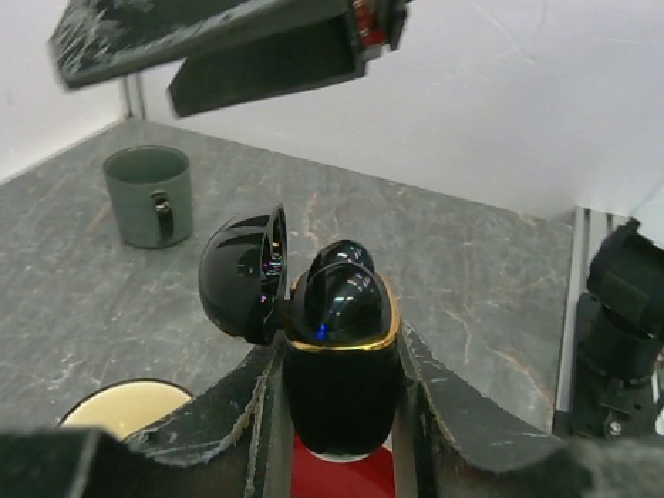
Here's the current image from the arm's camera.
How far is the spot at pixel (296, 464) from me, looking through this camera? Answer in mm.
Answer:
About 410 mm
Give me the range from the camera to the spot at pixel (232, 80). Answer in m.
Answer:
About 0.234 m
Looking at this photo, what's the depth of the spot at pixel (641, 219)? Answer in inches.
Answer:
About 16.9 in
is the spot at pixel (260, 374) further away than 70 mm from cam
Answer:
Yep
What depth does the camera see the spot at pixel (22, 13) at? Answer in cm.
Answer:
About 72.8 cm
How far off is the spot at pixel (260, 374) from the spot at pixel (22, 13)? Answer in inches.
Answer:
About 31.6 in
